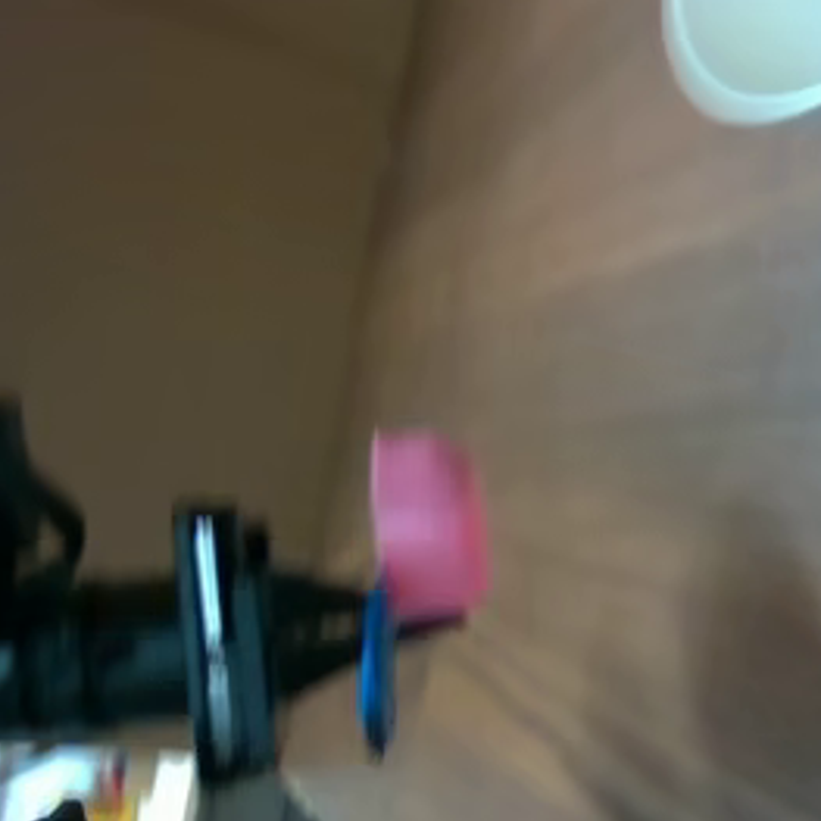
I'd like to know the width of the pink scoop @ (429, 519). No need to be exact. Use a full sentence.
A gripper closing on the pink scoop @ (429, 519) needs an opening of about 0.04 m.
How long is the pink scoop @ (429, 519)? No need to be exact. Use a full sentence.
The length of the pink scoop @ (429, 519) is about 0.07 m.
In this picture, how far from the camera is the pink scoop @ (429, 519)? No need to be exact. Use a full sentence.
The range from the camera to the pink scoop @ (429, 519) is 0.36 m.
